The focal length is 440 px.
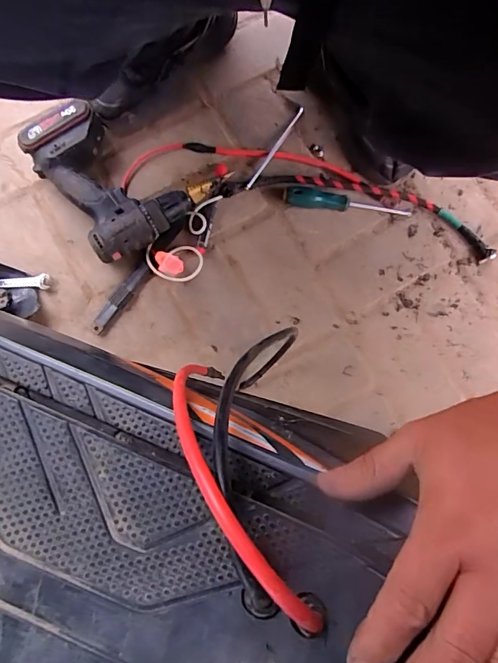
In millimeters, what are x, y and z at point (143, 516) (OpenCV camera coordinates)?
(-58, 102, 244)

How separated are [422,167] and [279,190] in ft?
1.029

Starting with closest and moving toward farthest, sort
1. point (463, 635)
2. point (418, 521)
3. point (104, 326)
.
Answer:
1. point (463, 635)
2. point (418, 521)
3. point (104, 326)

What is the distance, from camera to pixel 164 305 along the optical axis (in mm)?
650

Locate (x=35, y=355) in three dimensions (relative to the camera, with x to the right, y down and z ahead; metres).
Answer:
(-0.147, 0.017, 0.304)

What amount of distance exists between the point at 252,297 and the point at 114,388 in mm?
381

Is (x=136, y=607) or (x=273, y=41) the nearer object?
(x=136, y=607)

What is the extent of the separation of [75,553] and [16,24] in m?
0.370

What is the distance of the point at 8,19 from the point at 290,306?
449 millimetres

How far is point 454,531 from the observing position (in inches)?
7.45

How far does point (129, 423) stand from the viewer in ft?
0.922

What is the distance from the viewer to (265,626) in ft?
0.751

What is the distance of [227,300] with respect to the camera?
650 mm

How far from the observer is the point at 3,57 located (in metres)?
0.334

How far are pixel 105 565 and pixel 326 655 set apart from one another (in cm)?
12.3

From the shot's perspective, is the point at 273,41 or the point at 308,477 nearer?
the point at 308,477

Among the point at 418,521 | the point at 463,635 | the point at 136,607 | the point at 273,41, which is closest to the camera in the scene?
the point at 463,635

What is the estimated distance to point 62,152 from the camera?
619mm

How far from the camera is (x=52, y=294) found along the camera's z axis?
65.0 cm

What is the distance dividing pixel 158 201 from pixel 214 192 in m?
0.086

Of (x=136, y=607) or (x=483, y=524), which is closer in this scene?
(x=483, y=524)

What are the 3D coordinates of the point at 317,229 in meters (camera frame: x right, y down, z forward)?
(0.104, -0.155, 0.673)

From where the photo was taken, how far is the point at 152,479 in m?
0.245
